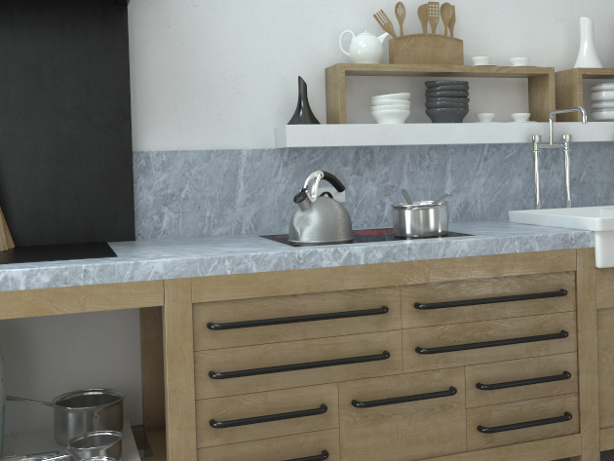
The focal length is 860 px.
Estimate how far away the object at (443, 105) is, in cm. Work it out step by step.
Endpoints: (424, 104), (468, 105)
True size ~ 20.4 cm
Size in the image = sqrt((468 - 424)**2 + (105 - 104)**2) = 44 px
Depth = focal length * true size / size in the image = 860 * 20.4 / 44 = 398.7 cm
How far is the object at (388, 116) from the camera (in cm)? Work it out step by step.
Endpoints: (371, 113), (410, 114)
True size ~ 17.7 cm
Size in the image = sqrt((410 - 371)**2 + (114 - 113)**2) = 39 px
Depth = focal length * true size / size in the image = 860 * 17.7 / 39 = 390.3 cm
